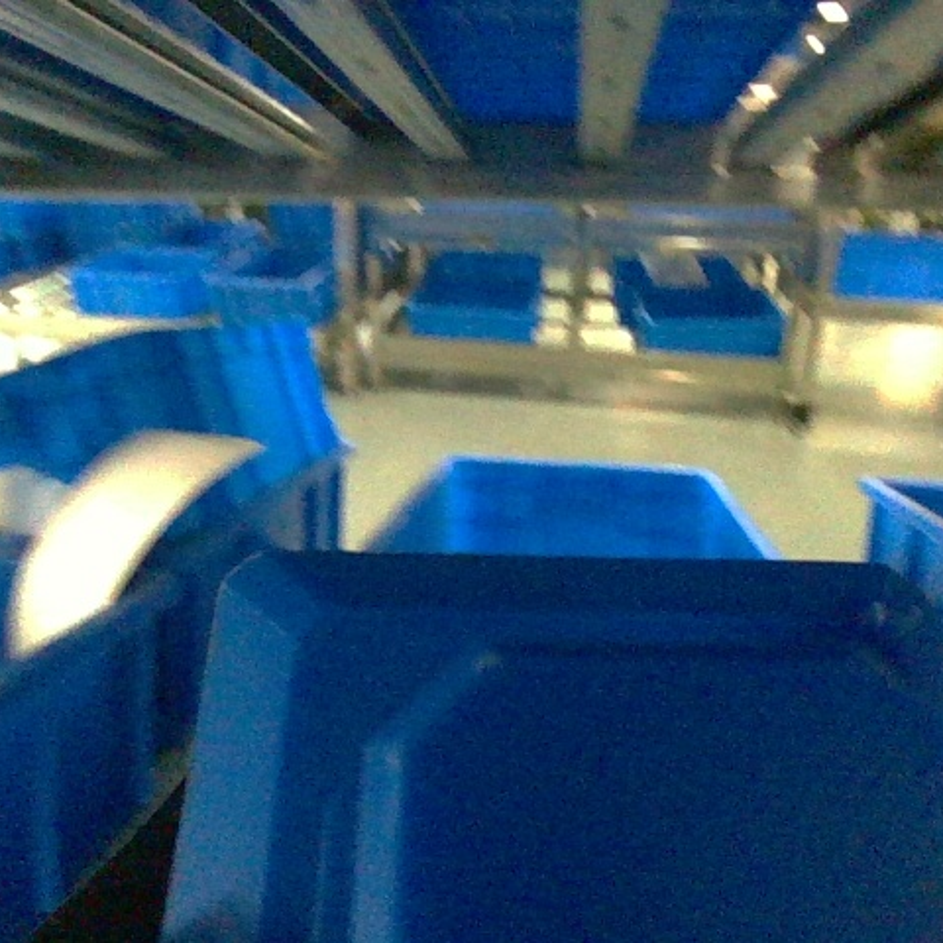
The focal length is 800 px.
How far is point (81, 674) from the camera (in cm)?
44.6
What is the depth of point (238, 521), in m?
0.641
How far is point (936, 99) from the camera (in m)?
0.581
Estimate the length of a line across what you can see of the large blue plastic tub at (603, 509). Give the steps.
Physical size ≈ 32.1 cm
Opposite edges: (404, 504), (744, 513)
Size in the image = sqrt((744 - 404)^2 + (513 - 504)^2) = 340 px
